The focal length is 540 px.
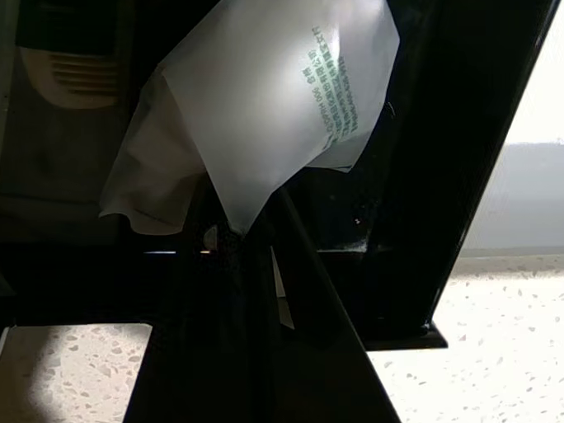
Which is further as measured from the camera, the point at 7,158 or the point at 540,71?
the point at 540,71

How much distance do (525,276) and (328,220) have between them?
0.347 ft

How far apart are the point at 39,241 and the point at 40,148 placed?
1.27 inches

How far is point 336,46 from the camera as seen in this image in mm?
102

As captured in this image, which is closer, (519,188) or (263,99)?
(263,99)

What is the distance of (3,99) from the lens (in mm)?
122

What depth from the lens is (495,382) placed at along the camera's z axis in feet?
0.884

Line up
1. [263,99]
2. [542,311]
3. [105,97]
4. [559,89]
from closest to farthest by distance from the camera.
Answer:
1. [263,99]
2. [105,97]
3. [559,89]
4. [542,311]

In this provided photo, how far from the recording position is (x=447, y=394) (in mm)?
266

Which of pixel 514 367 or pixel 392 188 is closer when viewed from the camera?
pixel 392 188

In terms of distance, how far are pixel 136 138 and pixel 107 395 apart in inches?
5.51

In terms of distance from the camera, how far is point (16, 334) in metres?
0.186

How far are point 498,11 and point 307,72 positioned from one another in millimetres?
62

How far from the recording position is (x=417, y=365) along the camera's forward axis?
0.251 meters

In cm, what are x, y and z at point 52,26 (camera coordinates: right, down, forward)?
(-5.6, -4.6, 12.4)

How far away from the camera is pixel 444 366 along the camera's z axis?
256mm

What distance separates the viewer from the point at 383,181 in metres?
0.180

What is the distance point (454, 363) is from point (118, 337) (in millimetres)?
152

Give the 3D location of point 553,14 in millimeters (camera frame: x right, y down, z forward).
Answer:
(58, -43, 126)

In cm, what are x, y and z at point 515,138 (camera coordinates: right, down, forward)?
(8.5, -2.7, 21.3)

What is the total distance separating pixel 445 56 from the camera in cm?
15.2

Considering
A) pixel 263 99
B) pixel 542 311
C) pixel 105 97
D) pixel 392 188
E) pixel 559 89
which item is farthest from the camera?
pixel 542 311

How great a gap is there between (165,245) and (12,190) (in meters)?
0.049
